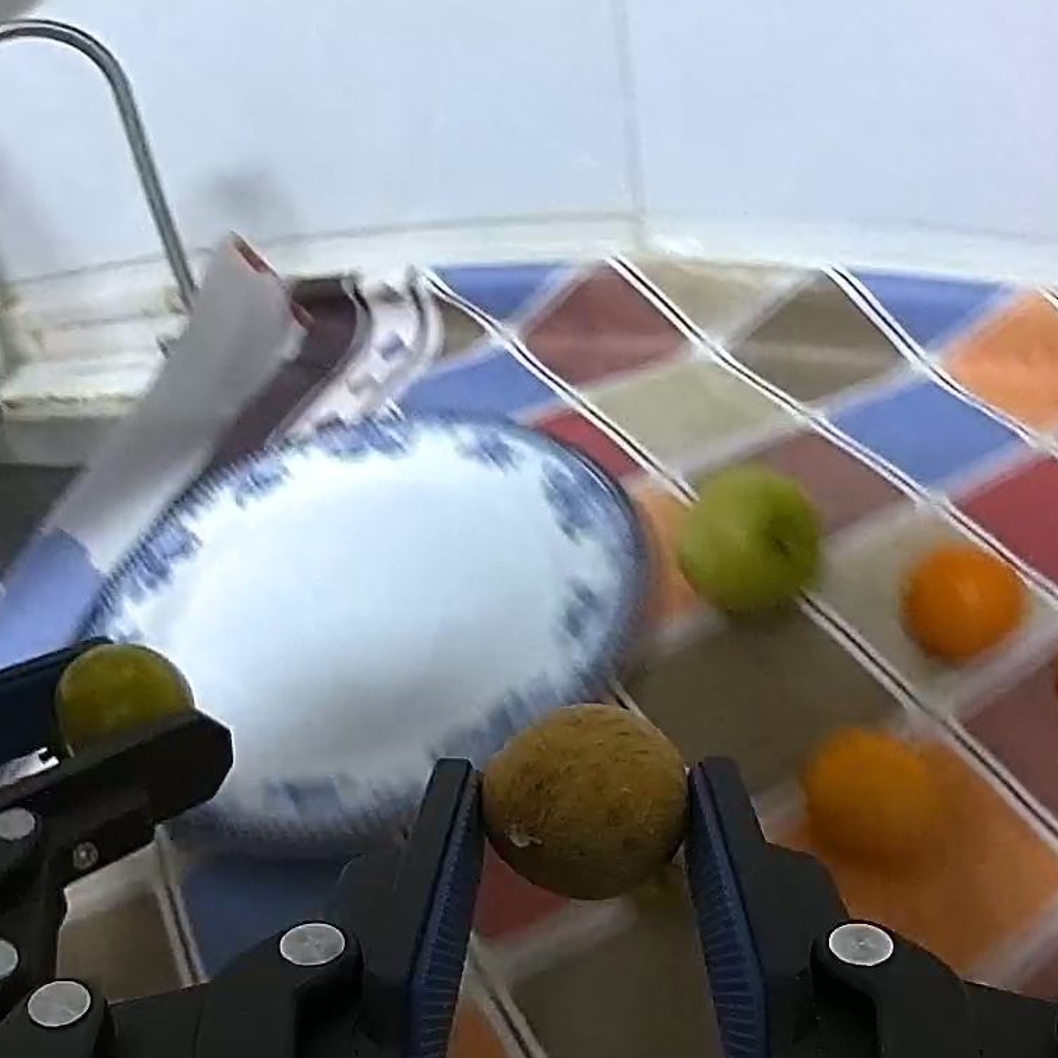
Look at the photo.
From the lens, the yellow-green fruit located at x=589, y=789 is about 111 millimeters away.
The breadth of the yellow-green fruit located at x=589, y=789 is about 27 millimeters.
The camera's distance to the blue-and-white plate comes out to 313 millimeters.
